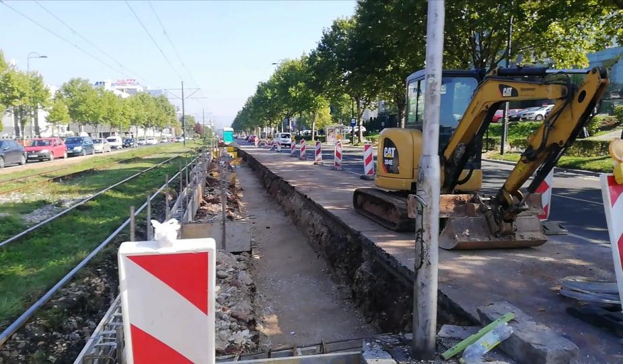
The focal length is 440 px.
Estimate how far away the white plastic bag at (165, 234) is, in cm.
228.2
